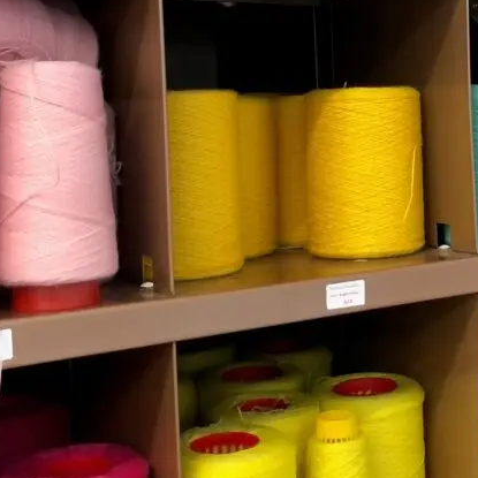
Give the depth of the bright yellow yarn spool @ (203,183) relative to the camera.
4.7 feet
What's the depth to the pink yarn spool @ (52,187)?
4.1 feet
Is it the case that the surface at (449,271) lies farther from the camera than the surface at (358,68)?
No
